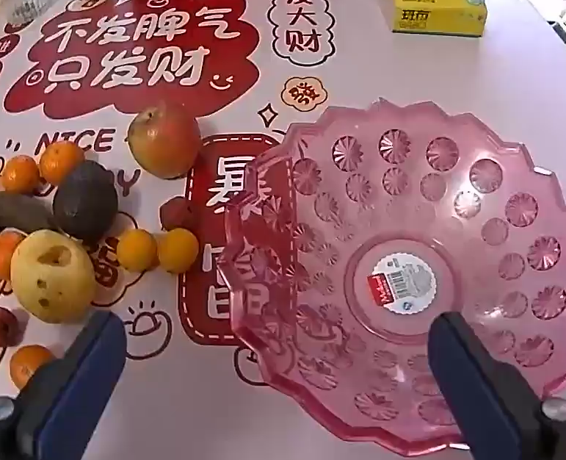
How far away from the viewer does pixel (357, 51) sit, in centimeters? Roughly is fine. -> 51 cm
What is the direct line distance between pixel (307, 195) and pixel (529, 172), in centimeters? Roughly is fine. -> 19 cm
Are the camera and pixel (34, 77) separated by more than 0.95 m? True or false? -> False
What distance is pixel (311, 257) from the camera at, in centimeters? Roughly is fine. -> 35 cm
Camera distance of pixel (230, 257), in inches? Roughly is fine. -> 11 in
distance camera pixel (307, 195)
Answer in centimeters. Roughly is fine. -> 35 cm
